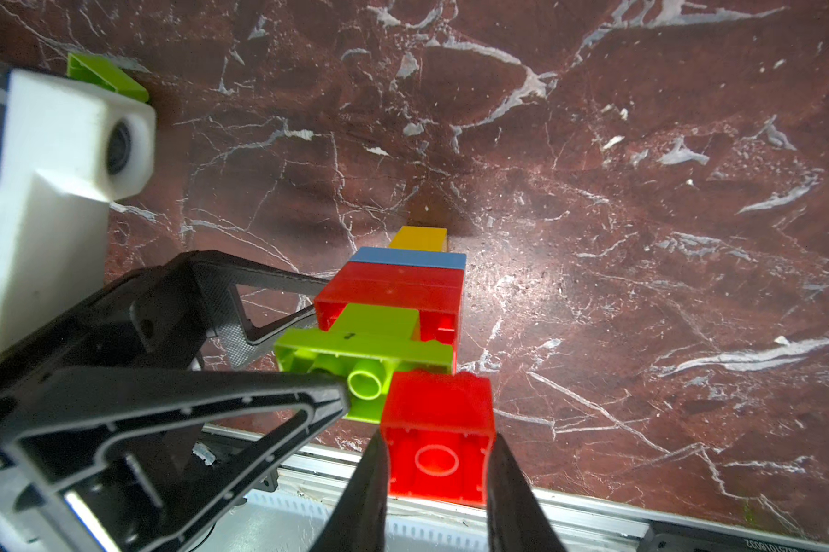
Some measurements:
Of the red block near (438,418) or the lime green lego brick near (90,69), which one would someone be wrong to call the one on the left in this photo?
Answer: the red block
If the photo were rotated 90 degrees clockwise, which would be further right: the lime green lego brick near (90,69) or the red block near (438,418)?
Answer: the lime green lego brick
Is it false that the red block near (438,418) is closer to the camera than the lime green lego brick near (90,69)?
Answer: no
